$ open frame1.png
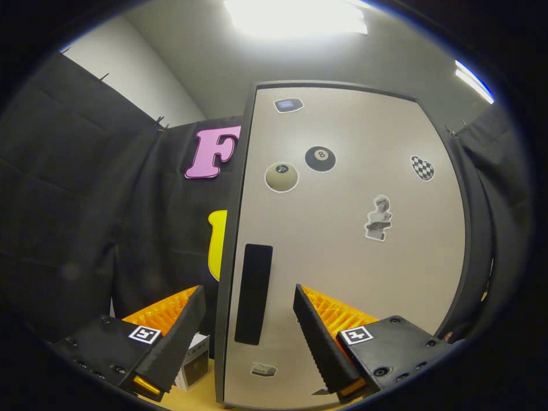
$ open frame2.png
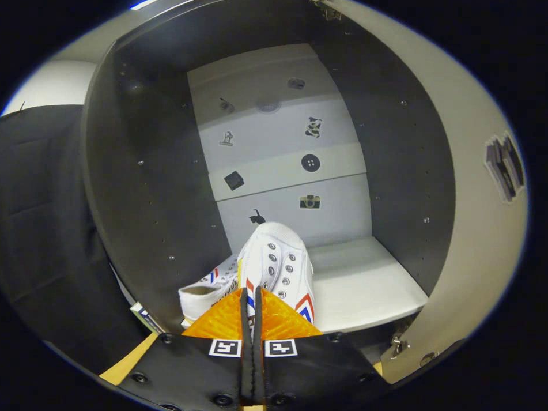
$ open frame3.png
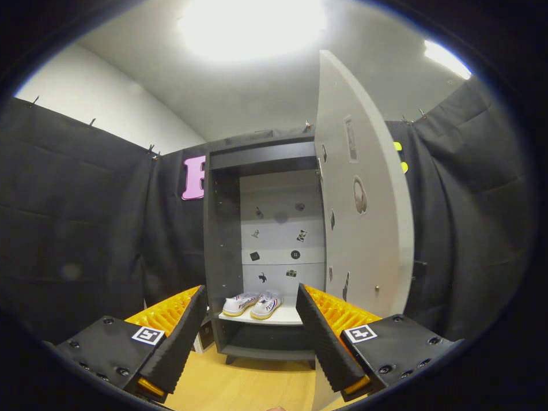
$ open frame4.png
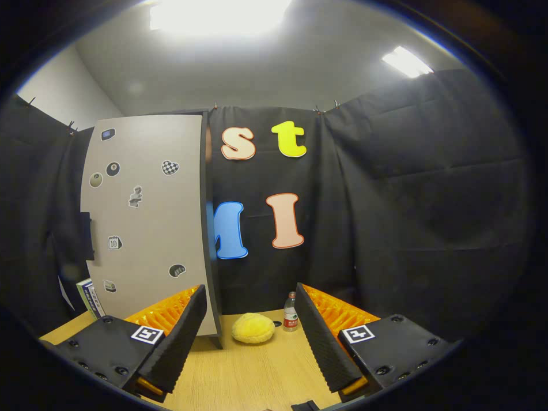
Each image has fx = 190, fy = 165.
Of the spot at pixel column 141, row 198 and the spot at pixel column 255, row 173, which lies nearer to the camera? spot at pixel column 141, row 198
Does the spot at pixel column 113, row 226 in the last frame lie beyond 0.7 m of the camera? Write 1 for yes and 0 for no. 0
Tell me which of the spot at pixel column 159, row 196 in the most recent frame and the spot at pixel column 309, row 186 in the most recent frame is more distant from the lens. spot at pixel column 309, row 186 in the most recent frame
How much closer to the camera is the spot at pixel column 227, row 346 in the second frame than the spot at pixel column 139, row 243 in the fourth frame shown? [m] 0.296
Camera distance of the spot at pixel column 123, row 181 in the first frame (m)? 0.676
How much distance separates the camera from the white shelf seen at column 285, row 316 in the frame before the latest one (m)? 0.478
